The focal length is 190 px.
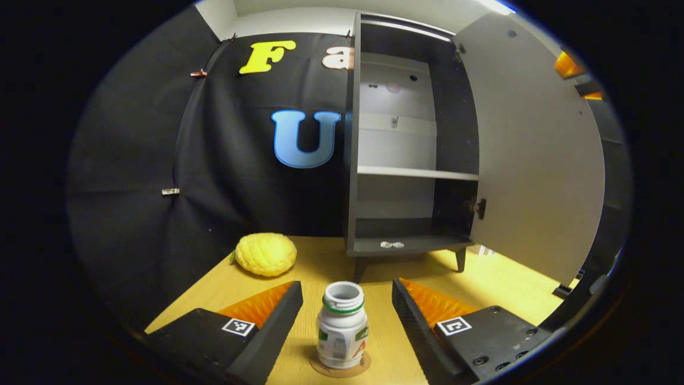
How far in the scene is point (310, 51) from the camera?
2.523 ft

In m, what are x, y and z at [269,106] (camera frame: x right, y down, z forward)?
(-0.341, -0.459, 0.759)

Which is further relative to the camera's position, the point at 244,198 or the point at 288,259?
the point at 244,198

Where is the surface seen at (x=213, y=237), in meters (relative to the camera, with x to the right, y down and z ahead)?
(-0.663, 0.263, 0.788)

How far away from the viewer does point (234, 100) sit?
722 mm

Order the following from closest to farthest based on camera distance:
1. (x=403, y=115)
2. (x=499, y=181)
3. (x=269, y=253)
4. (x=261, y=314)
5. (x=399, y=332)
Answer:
(x=261, y=314) → (x=399, y=332) → (x=499, y=181) → (x=269, y=253) → (x=403, y=115)

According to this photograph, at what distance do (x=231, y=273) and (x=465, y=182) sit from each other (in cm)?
77.6

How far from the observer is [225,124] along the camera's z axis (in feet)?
2.391

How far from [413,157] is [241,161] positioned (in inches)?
28.92

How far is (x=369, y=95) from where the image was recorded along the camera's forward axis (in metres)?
0.635

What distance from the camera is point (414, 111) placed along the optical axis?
0.654 metres

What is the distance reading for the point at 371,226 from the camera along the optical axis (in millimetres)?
605

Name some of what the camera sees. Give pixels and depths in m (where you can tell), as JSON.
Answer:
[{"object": "small white bottle", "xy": [342, 332]}, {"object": "table", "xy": [500, 274]}, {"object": "yellow bumpy lemon-like fruit", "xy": [265, 254], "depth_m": 0.466}, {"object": "grey cabinet", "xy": [409, 173], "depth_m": 0.409}, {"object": "round brown coaster", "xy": [342, 372]}]

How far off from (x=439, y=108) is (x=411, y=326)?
78.6 centimetres

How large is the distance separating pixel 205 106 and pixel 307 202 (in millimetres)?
795

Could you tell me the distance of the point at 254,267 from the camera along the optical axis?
0.456 meters

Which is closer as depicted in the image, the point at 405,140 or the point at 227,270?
the point at 227,270

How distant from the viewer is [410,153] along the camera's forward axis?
67.6cm
